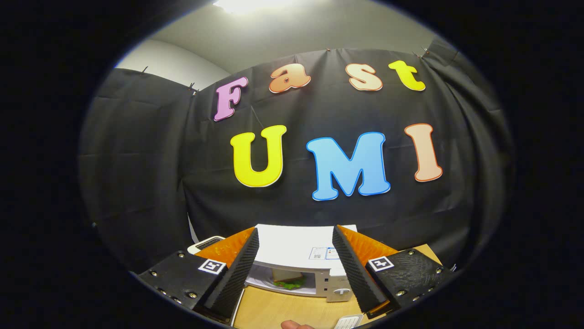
I'm trying to figure out how much farther back the spot at pixel (239, 79) is than the spot at pixel (364, 118). Any idea? Answer in a sentence. It's 16.6 cm deeper.
Find out if the spot at pixel (361, 221) is farther than 80 cm from the camera No
What depth would a depth sensor at the camera report for the spot at pixel (340, 130)? Tell me briefly. Somewhere near 59.7 cm.
The spot at pixel (341, 161) is how far from the camera? Tell me briefly. 60.2 cm or so.
Find the distance between the spot at pixel (326, 162) and the camera. Tell me briefly. Close to 61.8 cm.
How far apart are the spot at pixel (359, 199) and the spot at pixel (239, 79) in real space, point to point? Tell me briefly. Somewhere around 102.9 cm.
What distance separates the spot at pixel (359, 199) from the camera? Answer in a sentence. I'd estimate 57.4 cm.
what's the real distance the spot at pixel (326, 162) to the spot at pixel (364, 118)
Answer in a sentence. I'd say 29.3 cm.
